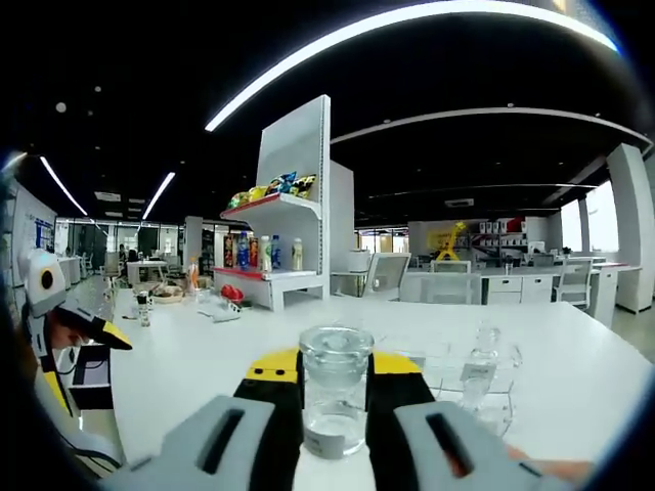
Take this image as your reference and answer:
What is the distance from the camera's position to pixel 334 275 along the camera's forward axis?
3.075 metres

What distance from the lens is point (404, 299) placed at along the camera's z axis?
1134 millimetres

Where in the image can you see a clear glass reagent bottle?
[334, 401]

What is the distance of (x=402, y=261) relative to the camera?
166.5cm

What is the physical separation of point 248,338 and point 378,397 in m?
0.647

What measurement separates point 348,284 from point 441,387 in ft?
9.289

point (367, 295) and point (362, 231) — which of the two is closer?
point (367, 295)

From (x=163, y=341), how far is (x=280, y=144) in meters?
1.468

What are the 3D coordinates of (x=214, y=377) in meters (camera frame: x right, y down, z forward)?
(-0.259, 0.279, 0.341)

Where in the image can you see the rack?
[498, 390]

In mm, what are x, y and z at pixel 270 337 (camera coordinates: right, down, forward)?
(-209, 289, 623)

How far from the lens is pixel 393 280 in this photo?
169.4 centimetres

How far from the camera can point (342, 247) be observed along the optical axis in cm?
350.2

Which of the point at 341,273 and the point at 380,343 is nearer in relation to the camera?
the point at 380,343

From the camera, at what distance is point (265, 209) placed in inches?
44.70

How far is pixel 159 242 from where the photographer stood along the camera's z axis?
596.4 cm

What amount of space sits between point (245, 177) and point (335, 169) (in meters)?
2.135

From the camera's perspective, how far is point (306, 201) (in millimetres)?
1103

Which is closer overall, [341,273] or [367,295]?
[367,295]
